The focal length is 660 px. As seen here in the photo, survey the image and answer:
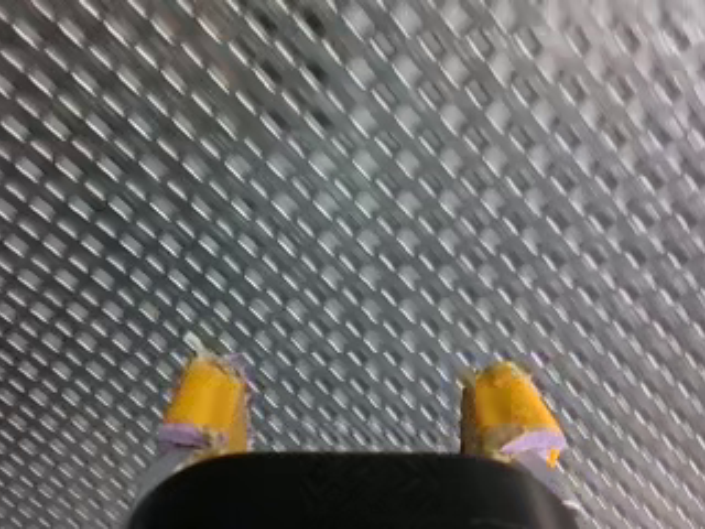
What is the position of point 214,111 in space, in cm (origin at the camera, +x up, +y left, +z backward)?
(6.9, 6.2, -30.1)

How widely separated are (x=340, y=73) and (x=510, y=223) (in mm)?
108

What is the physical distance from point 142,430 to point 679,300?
1.029ft

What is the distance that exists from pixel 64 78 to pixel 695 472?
405mm

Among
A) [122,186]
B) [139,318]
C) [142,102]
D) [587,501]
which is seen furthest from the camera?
[587,501]

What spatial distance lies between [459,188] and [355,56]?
0.255 ft

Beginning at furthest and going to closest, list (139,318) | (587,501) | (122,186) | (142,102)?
(587,501), (139,318), (122,186), (142,102)

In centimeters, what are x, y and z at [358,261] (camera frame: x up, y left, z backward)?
(0.2, -0.3, -33.7)

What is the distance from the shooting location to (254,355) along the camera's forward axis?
37.1cm

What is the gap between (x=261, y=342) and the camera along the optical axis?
366 millimetres

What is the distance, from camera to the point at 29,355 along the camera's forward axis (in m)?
0.378

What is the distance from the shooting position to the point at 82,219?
33.1cm

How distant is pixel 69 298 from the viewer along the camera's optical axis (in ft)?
1.170

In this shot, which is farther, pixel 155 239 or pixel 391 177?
pixel 155 239

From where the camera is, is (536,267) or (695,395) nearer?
(536,267)

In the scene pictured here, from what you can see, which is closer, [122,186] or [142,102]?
[142,102]

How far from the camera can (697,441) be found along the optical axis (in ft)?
1.268

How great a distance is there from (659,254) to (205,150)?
0.736 feet

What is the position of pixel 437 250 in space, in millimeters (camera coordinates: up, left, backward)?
(7, -42, -332)

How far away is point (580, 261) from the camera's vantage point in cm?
33.1

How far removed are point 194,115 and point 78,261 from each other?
10.5 cm

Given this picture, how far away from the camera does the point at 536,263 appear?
333mm

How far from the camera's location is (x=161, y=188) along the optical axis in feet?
1.054
